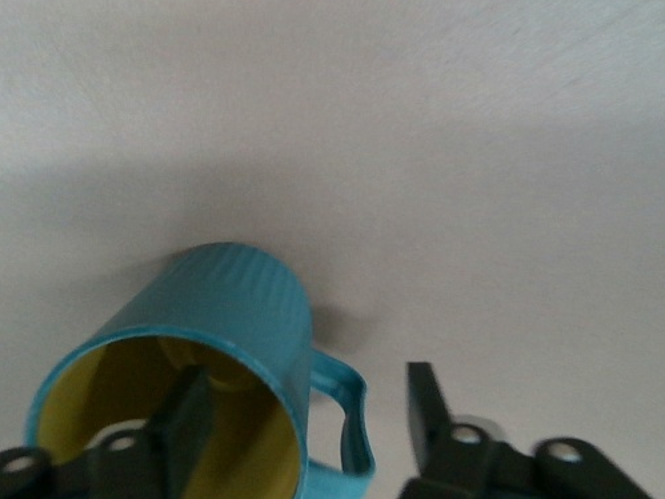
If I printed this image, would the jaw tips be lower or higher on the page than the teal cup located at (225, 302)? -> lower
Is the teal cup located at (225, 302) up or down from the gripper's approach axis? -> up
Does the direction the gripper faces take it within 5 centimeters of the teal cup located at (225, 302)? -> yes
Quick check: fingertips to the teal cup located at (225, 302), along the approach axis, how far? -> 0.6 inches
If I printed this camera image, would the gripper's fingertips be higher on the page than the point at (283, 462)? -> yes
